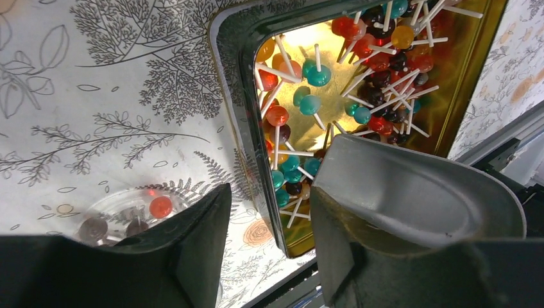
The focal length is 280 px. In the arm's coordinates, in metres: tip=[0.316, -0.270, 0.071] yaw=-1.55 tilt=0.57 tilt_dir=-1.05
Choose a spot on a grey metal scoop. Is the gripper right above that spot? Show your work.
Grey metal scoop: pixel (433, 202)
Going straight down, the gripper lands at: (263, 185)
Offset right in the picture ~ 0.120 m
Offset up in the picture ~ -0.042 m
Picture right, in the arm's axes = (cos(yaw), sin(yaw)) = (cos(-1.55), sin(-1.55)) = (0.021, -1.000)
Picture up, in the arm's axes = (-sin(yaw), cos(yaw)) = (1.000, 0.021)
Move = offset right * picture right + offset up * picture up = 0.120 * (0.021, -1.000) + (-0.042) * (1.000, 0.021) = (-0.039, -0.121) m
Goal = tip + move = (0.316, -0.270) + (-0.039, -0.121) = (0.277, -0.391) m
Distance to move = sqrt((-0.039)**2 + (-0.121)**2) = 0.127 m
Lined up (within 0.02 m)? 0.127 >= 0.02, so no
